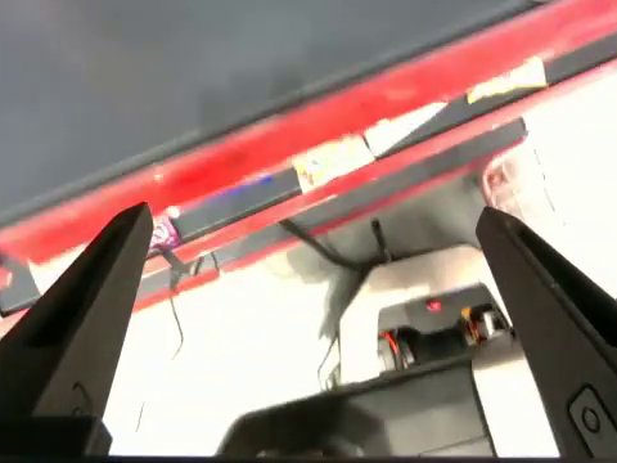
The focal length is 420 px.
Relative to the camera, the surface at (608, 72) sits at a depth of 74 cm.
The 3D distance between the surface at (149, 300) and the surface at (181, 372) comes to 24 cm.
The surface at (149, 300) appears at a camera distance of 107 cm.
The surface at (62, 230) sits 26 cm from the camera.
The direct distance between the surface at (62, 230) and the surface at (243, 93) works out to 14 cm.
